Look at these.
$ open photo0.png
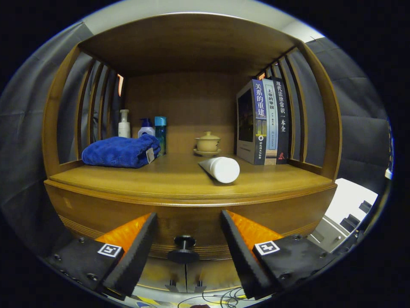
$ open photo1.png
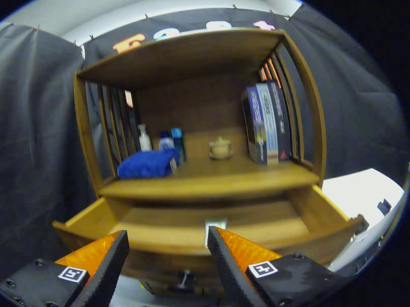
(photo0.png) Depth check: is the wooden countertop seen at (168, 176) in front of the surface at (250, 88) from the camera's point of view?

Yes

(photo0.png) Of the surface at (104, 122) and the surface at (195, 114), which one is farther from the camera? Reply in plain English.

Probably the surface at (195, 114).

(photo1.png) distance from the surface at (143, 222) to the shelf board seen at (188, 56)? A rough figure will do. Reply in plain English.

My estimate is 58 centimetres.

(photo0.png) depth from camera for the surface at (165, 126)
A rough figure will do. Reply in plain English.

It's roughly 45 centimetres from the lens.

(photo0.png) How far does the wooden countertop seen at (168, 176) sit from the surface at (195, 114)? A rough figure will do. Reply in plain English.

Best guess: 35 centimetres.

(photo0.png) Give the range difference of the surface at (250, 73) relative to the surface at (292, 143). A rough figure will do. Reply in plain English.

The surface at (250, 73) sits 13 centimetres further back.

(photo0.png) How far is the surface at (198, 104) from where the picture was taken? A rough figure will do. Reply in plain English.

49 centimetres or so.

